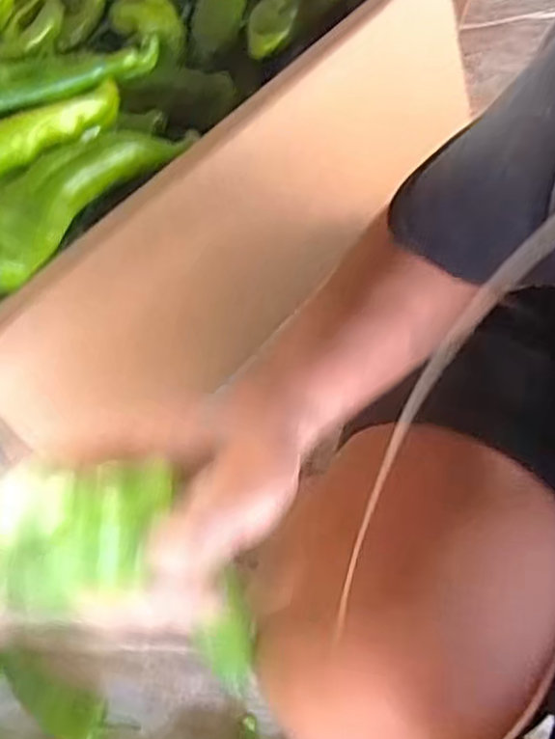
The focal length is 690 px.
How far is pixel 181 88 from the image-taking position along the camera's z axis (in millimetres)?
566

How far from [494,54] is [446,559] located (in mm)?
1007

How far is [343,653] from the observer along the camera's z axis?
0.293 meters

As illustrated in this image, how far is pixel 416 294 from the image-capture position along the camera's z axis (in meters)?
0.349

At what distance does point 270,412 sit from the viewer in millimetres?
286

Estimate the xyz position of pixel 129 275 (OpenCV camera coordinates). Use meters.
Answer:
(-0.100, -0.063, 0.450)

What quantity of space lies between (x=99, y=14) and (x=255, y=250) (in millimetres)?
252

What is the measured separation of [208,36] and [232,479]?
0.477m

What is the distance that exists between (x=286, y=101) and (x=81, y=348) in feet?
0.787

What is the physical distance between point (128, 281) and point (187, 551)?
27.2 cm

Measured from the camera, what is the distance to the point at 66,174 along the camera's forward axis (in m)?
0.437

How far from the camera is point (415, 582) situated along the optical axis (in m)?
0.306

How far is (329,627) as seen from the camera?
0.977 feet

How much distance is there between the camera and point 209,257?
0.511 metres

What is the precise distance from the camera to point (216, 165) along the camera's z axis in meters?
0.479

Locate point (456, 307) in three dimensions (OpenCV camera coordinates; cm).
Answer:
(8.9, -3.3, 36.6)

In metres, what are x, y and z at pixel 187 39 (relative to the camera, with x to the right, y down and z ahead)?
(-0.080, -0.287, 0.583)

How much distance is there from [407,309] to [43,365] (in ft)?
0.720
